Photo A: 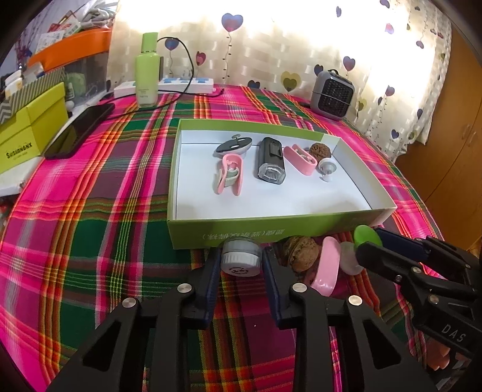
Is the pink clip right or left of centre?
right

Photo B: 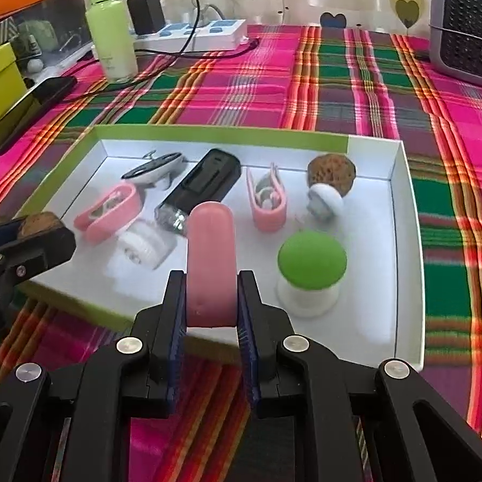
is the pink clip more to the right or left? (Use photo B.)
left

